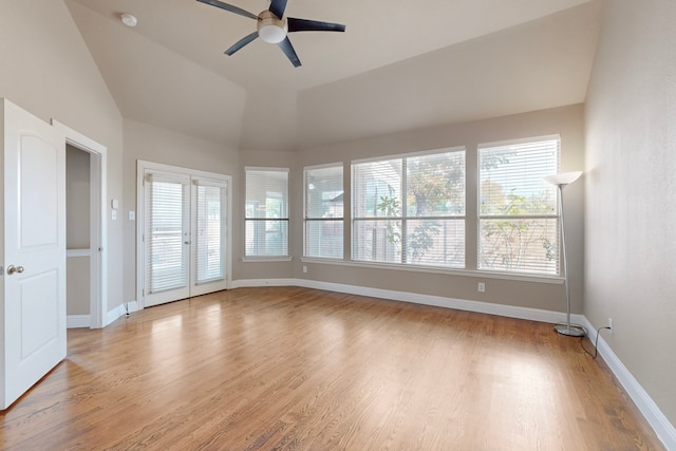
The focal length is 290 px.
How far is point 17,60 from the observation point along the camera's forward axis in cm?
233

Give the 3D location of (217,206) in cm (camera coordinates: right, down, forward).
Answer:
(-229, -36, 550)

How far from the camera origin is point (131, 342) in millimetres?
3182

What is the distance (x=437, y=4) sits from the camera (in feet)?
9.34

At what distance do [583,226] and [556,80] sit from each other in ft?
6.00

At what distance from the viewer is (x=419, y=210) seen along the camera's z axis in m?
4.80

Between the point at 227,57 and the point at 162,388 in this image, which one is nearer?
the point at 162,388

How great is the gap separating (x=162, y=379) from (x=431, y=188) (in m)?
4.20

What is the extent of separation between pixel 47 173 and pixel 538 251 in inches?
216

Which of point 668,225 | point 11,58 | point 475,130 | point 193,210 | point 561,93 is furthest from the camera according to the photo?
point 193,210

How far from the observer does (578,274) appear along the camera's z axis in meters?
3.70

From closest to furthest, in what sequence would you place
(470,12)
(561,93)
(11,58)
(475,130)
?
(11,58), (470,12), (561,93), (475,130)

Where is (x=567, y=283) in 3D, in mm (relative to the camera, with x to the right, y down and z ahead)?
(2717, 687, 3439)

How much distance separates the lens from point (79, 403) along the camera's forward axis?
210 centimetres

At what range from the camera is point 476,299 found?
4.29 m

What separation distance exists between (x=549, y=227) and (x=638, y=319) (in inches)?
76.9

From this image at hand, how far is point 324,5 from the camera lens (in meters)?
2.89

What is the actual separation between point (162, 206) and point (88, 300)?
167cm

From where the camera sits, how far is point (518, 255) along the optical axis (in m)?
4.06

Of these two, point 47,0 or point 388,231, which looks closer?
point 47,0

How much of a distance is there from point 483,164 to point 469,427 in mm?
3496

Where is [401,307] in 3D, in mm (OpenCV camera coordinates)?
(995, 1283, 4527)

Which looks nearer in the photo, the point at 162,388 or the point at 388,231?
the point at 162,388
